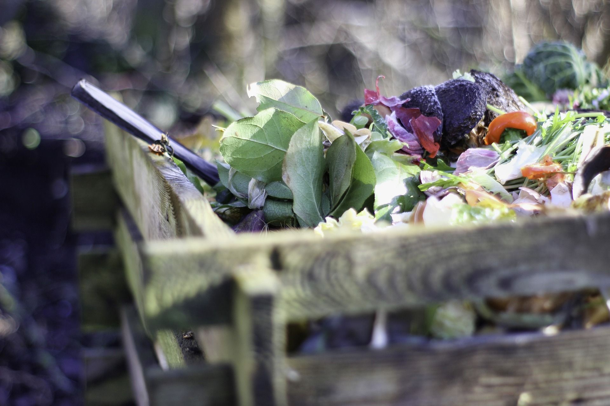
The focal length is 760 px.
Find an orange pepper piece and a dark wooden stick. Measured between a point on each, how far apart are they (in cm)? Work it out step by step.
Orange pepper piece: pixel (510, 123), depth ≈ 99.8 cm
Dark wooden stick: pixel (139, 127), depth ≈ 102.4 cm
Difference across the image ≈ 49.6 cm
Depth difference = 102.4 - 99.8 = 2.6 cm
Distance = √(difference across the image² + depth difference²) = √(49.6² + 2.6²) = 49.7 cm
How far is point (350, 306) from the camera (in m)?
0.683
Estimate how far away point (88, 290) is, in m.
1.271
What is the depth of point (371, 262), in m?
0.683
